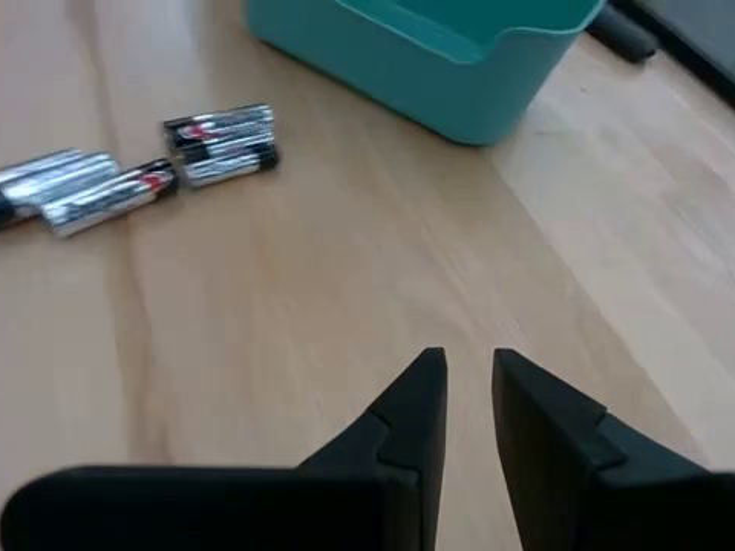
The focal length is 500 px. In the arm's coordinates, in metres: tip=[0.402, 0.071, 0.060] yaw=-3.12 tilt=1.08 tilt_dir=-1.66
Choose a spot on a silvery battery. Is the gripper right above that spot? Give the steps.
Silvery battery: at (3, 204)
Going straight down, the gripper lands at: (408, 474)
Offset right in the picture ≈ -0.152 m
Offset up in the picture ≈ 0.074 m
Picture right, in the arm's axes = (cos(yaw), sin(yaw)) = (cos(-3.12), sin(-3.12)) = (-1.000, -0.022)
Picture up, in the arm's axes = (-sin(yaw), cos(yaw)) = (0.022, -1.000)
Move = offset right · picture right + offset up · picture up = -0.152 · (-1.000, -0.022) + 0.074 · (0.022, -1.000) = (0.154, -0.071) m
Target = tip + move = (0.402, 0.071) + (0.154, -0.071) = (0.556, 0.000) m
Length of the move = √(0.154² + (-0.071)²) = 0.170 m
Lined up (within 0.02 m)? 0.170 ≥ 0.02, so no
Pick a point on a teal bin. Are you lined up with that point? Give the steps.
Teal bin: at (446, 60)
Going straight down, the gripper lands at: (408, 474)
Offset right in the picture ≈ 0.003 m
Offset up in the picture ≈ 0.186 m
Picture right, in the arm's axes = (cos(yaw), sin(yaw)) = (cos(-3.12), sin(-3.12)) = (-1.000, -0.022)
Picture up, in the arm's axes = (-sin(yaw), cos(yaw)) = (0.022, -1.000)
Move = offset right · picture right + offset up · picture up = 0.003 · (-1.000, -0.022) + 0.186 · (0.022, -1.000) = (0.001, -0.186) m
Target = tip + move = (0.402, 0.071) + (0.001, -0.186) = (0.403, -0.115) m
Length of the move = √(0.001² + (-0.186)²) = 0.186 m
Lined up (within 0.02 m)? 0.186 ≥ 0.02, so no
